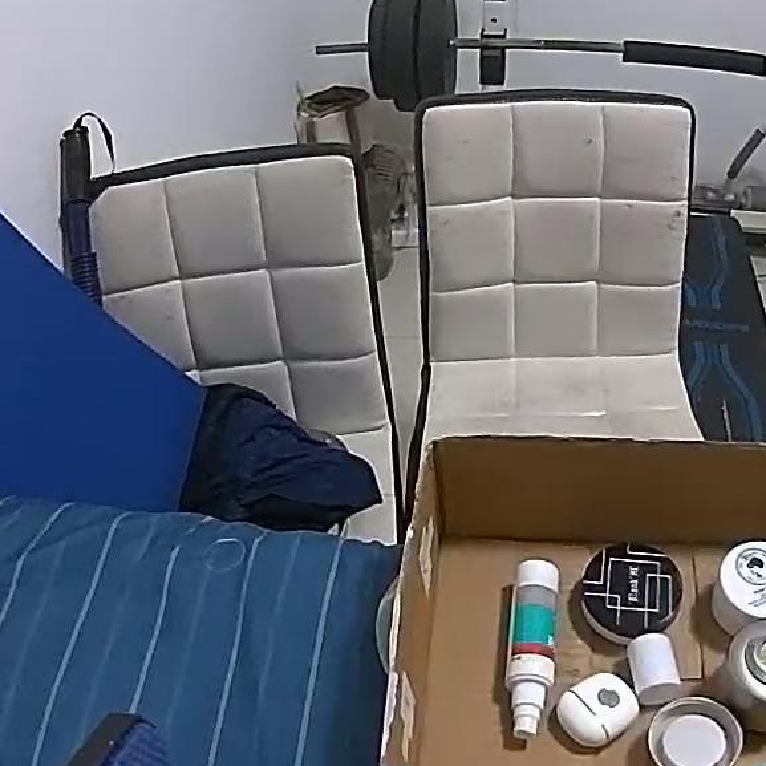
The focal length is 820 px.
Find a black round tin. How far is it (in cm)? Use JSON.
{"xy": [632, 591], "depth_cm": 58.6}
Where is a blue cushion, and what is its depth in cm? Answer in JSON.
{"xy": [25, 379], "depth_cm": 76.8}
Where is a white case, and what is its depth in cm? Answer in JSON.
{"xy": [596, 710], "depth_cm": 53.1}
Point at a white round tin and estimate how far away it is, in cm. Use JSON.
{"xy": [758, 584], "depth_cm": 57.0}
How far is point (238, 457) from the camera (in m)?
1.023
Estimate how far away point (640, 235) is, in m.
1.159
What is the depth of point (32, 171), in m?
0.833
